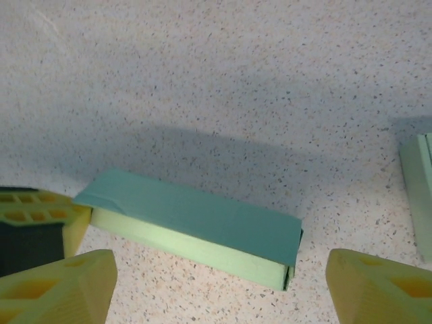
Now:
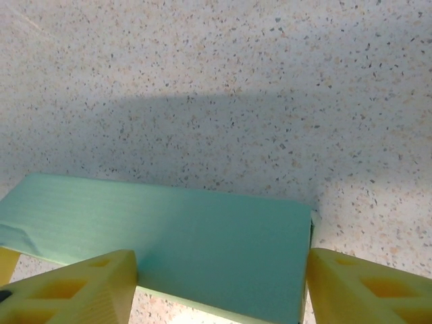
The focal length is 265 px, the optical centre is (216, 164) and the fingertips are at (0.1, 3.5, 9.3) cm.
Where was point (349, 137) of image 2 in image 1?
[326, 182]
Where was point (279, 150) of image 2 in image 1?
[277, 182]
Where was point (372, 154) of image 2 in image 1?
[340, 196]
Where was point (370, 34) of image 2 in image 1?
[347, 116]
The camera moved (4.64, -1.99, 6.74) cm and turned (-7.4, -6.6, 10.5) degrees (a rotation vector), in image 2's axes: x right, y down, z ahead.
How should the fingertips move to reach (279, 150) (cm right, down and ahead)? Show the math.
In image 1: (277, 182)
Lens distortion: small
Without the rotation = (277, 182) rotated by (7.4, 6.6, -10.5) degrees = (309, 133)
Parallax in x = 309 - 279 = 30 px
Pixels from centre = 309 - 216 = 93 px
Depth = (focal length · move right - pixels from centre · move ahead) / parallax = (265 · 4.64 - 93 · 6.74) / 30 = (1229.6 - 626.82) / 30 = 602.78 / 30 = 20.1 cm
Right of the camera = (x - centre x) · depth / focal length = (279 - 216) · 20.1 / 265 = 4.8 cm
Down from the camera = (y - centre y) · depth / focal length = (150 - 164) · 20.1 / 265 = -1.1 cm
Offset = (right, down, depth) - fingertips = (4.8, -1.1, 20.1) - (0.1, 3.5, 9.3) = (4.7, -4.6, 10.8) cm
Between the fingers? no
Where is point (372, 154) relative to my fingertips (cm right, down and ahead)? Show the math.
In image 1: (340, 196)
Lens distortion: small
Without the rotation = (340, 196) rotated by (7.4, 6.6, -10.5) degrees = (380, 135)
Parallax in y = 135 - 154 = -19 px
Pixels from centre = 135 - 164 = -29 px
Depth = (focal length · move down - pixels from centre · move ahead) / parallax = (265 · (-1.99) - (-29) · 6.74) / (-19) = (-527.35 - (-195.46)) / (-19) = -331.89 / (-19) = 17.5 cm
Right of the camera = (x - centre x) · depth / focal length = (372 - 216) · 17.5 / 265 = 10.3 cm
Down from the camera = (y - centre y) · depth / focal length = (154 - 164) · 17.5 / 265 = -0.7 cm
Offset = (right, down, depth) - fingertips = (10.3, -0.7, 17.5) - (0.1, 3.5, 9.3) = (10.2, -4.2, 8.2) cm
Between the fingers? no
